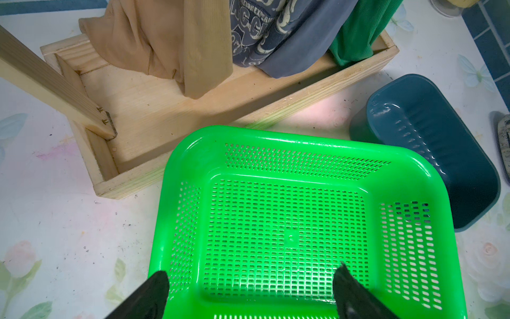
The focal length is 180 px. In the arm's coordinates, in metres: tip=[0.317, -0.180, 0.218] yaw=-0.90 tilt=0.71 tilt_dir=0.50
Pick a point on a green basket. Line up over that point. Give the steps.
Green basket: pixel (193, 143)
Going straight down, the gripper lands at: (232, 234)
Gap right in the picture ≈ -0.052 m
Gap up in the picture ≈ 0.108 m
Picture right, in the arm's axes = (cos(yaw), sin(yaw)) = (cos(-0.90), sin(-0.90)) = (0.622, -0.783)
Picture up, in the arm's axes = (-sin(yaw), cos(yaw)) = (0.783, 0.622)
Move = gap right × picture right + gap up × picture up = -0.052 × (0.622, -0.783) + 0.108 × (0.783, 0.622) = (0.052, 0.108) m
Target = tip + move = (0.317, -0.180) + (0.052, 0.108) = (0.369, -0.072) m
Length of the move = √(0.052² + 0.108²) = 0.120 m
Lined up to begin with (within 0.02 m)? 0.120 ≥ 0.02, so no
